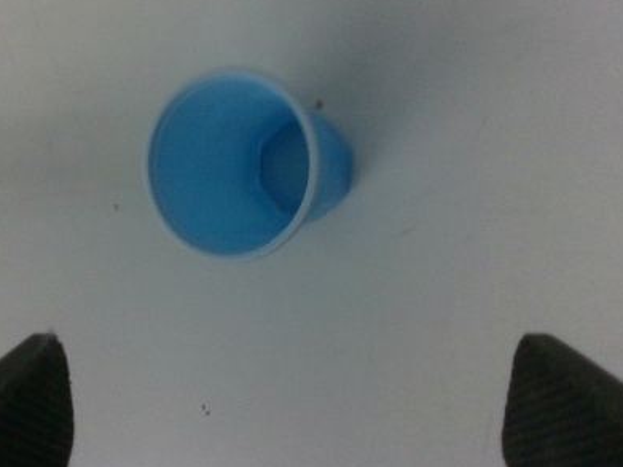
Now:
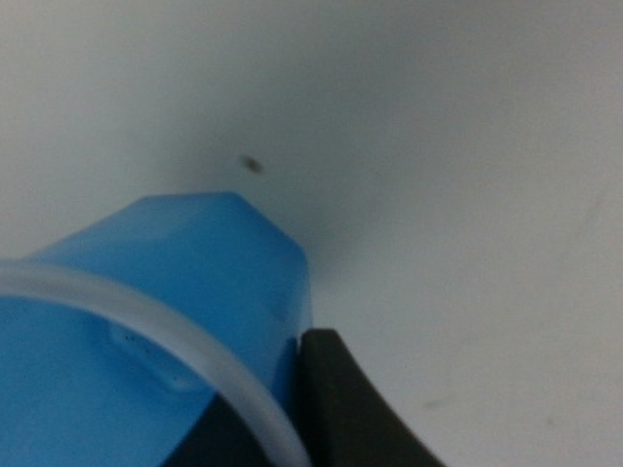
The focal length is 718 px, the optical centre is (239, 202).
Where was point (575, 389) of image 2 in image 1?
[489, 223]
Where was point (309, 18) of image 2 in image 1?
[358, 26]
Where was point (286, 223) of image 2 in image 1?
[339, 133]
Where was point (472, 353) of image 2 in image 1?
[434, 203]
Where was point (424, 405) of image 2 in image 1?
[408, 235]
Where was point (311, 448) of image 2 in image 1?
on the gripper
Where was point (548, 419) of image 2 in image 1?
[475, 241]
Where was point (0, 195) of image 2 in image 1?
hidden
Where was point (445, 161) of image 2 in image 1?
[422, 97]
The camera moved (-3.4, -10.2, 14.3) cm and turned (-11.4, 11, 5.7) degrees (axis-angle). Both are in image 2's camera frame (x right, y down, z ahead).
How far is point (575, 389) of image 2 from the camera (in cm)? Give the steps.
Same point in image 1: (489, 223)
Lens distortion: small
Corrected for the turn = (489, 223) rotated by (11.4, -11, -5.7) degrees = (339, 63)
Parallax in y = 63 − 389 = -326 px
Pixels from centre = 63 − 202 = -139 px
Depth = (focal length × move down − pixels from centre × move ahead) ÷ parallax = (718 × (-10.2) − (-139) × 14.3) ÷ (-326) = (-7323.6 − (-1987.7)) ÷ (-326) = -5335.9 ÷ (-326) = 16.4 cm
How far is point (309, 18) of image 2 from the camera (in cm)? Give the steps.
Same point in image 1: (358, 26)
Lens distortion: small
Corrected for the turn = (358, 26) rotated by (11.4, -11, -5.7) degrees = (196, -138)
Parallax in y = -138 − 18 = -156 px
Pixels from centre = -138 − 202 = -340 px
Depth = (focal length × move down − pixels from centre × move ahead) ÷ parallax = (718 × (-10.2) − (-340) × 14.3) ÷ (-156) = (-7323.6 − (-4862)) ÷ (-156) = -2461.6 ÷ (-156) = 15.8 cm
